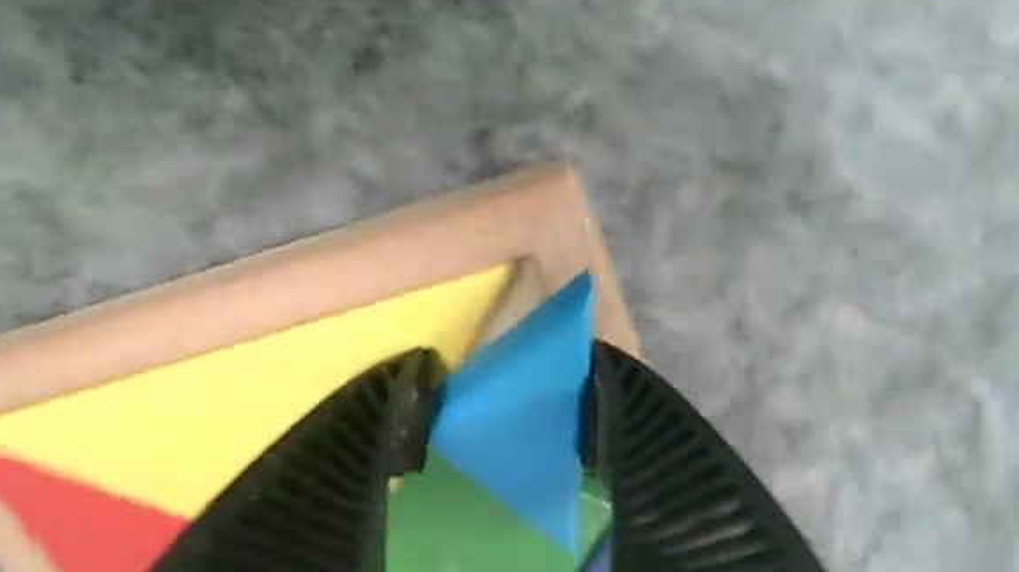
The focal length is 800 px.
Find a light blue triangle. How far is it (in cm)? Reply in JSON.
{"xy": [507, 425], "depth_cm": 11.6}
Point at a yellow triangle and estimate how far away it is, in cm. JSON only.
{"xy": [160, 438], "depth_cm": 13.1}
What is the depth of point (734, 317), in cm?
13.2
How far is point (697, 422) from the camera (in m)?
0.101
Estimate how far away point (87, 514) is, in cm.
13.9
